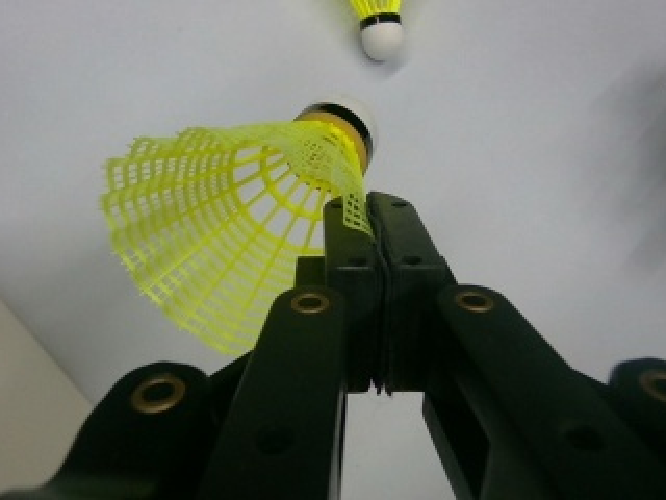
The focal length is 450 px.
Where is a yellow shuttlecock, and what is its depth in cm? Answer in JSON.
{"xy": [390, 32], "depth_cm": 27.9}
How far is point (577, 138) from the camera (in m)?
0.318
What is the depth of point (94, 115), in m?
0.259
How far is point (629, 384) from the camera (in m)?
0.062
